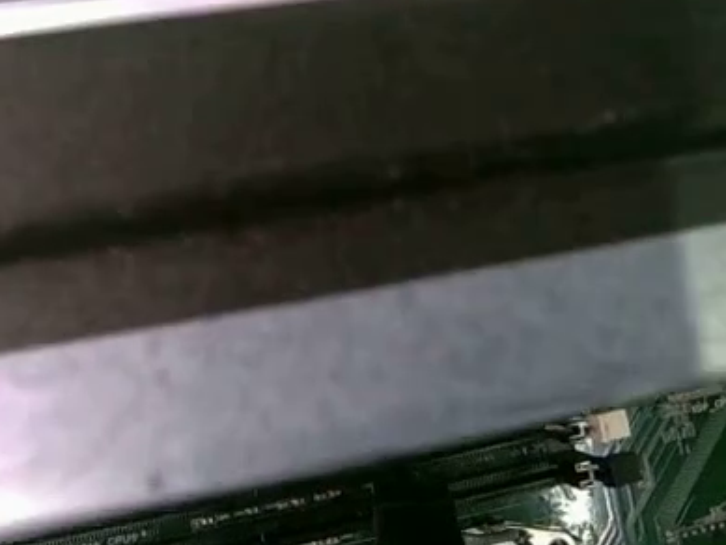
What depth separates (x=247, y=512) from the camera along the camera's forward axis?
6.68 inches

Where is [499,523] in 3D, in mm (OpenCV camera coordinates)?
(31, 57, 174)

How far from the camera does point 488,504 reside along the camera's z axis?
17.4 cm

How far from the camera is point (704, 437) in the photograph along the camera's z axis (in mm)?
187

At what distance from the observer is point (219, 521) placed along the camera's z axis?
16.5cm

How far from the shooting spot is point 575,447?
170 millimetres

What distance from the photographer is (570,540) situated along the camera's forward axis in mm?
180

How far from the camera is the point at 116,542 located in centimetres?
16.6

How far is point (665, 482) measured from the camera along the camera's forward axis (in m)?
0.185

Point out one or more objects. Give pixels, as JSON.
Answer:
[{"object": "case wall", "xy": [336, 213]}]
